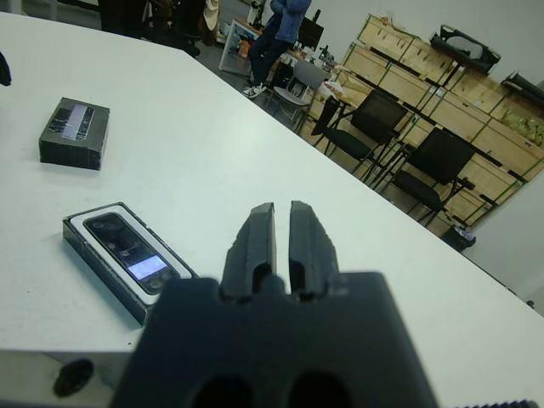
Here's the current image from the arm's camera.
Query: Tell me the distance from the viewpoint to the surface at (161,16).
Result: 218.9 cm
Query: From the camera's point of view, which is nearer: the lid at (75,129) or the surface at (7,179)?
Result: The surface at (7,179)
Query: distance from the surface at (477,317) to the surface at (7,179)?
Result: 62.1 cm
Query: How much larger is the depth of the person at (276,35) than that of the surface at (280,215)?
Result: 243.2 cm
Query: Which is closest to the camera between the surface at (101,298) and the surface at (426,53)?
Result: The surface at (101,298)
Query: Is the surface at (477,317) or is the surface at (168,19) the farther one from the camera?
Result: The surface at (168,19)
